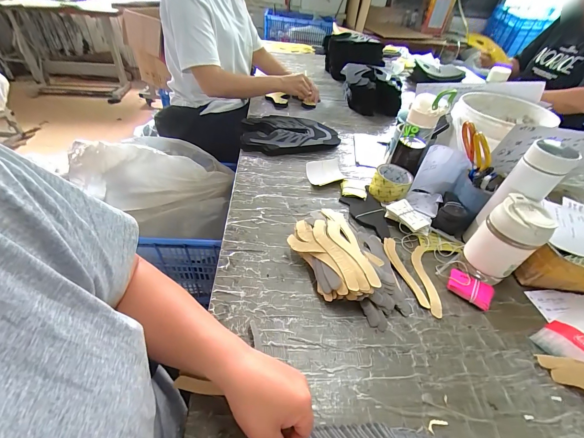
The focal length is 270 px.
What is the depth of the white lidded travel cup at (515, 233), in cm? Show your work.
Opposite edges: (470, 273), (542, 207)
Actual size ≈ 17.2 cm
Size in pixels = √((542 − 470)² + (273 − 207)²) = 98 px
Depth = focal length × actual size ÷ size in pixels = 270 × 17.2 ÷ 98 = 47.4 cm
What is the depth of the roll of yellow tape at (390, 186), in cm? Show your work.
Opposite edges: (398, 166), (382, 203)
Actual size ≈ 10.0 cm
Size in pixels = √((398 − 382)² + (203 − 166)²) = 40 px
Depth = focal length × actual size ÷ size in pixels = 270 × 10.0 ÷ 40 = 67.5 cm
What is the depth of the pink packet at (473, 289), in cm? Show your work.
Opposite edges: (448, 278), (491, 300)
Actual size ≈ 8.7 cm
Size in pixels = √((491 − 448)² + (300 − 278)²) = 48 px
Depth = focal length × actual size ÷ size in pixels = 270 × 8.7 ÷ 48 = 48.9 cm
